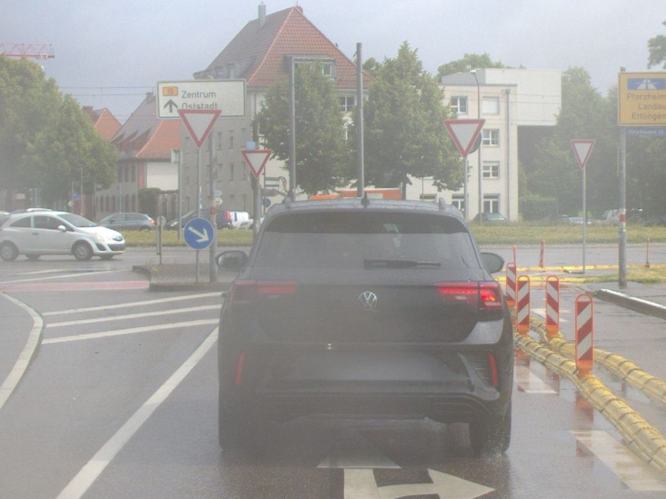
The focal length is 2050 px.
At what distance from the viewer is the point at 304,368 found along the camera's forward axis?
36.9ft

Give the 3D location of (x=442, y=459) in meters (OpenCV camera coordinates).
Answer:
(0.63, 1.20, 11.78)

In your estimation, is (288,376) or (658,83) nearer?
(288,376)

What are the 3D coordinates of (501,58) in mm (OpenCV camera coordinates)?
(3483, -3923, 42255)

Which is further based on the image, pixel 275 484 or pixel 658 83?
pixel 658 83

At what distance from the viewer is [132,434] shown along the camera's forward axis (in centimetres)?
1346

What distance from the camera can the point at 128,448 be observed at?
1257 cm

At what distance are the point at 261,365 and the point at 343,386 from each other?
0.52 meters

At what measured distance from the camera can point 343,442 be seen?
38.0ft

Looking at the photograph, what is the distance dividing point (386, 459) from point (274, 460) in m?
0.64

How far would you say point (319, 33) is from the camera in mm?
42151

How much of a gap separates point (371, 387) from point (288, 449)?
59cm

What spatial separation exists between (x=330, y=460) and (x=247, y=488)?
55cm

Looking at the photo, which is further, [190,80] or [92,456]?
[190,80]

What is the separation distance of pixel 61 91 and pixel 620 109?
1146 centimetres

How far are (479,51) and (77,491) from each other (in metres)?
32.3

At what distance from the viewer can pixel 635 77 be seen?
4179 centimetres

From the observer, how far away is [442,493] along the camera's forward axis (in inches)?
449

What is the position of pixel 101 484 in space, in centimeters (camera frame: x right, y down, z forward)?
(-126, 127, 1119)

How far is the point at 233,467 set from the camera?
38.2 feet

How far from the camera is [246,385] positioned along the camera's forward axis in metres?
11.8
